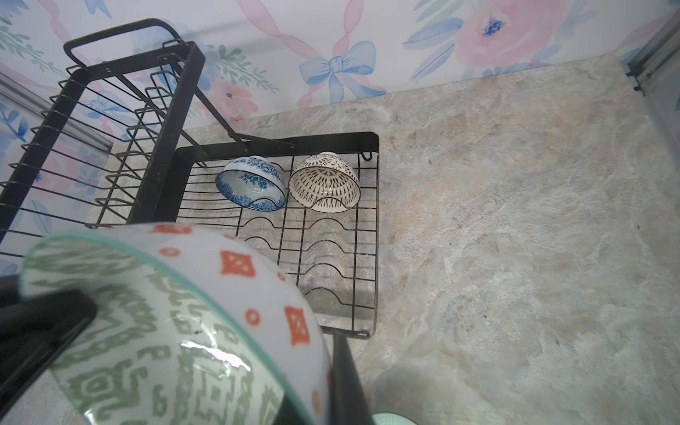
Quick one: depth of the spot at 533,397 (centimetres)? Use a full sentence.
The distance from the camera to the spot at 533,397 is 28.2 centimetres.
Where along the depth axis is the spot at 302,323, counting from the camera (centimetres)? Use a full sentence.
From the viewpoint of this photo, the spot at 302,323 is 7.2 centimetres away.
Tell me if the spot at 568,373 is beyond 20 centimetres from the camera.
yes
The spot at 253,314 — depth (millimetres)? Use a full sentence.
The spot at 253,314 has a depth from the camera of 60 millimetres.
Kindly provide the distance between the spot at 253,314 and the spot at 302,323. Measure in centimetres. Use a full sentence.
Measured in 3D, the distance from the spot at 253,314 to the spot at 302,323 is 1.8 centimetres.
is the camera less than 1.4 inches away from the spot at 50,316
no
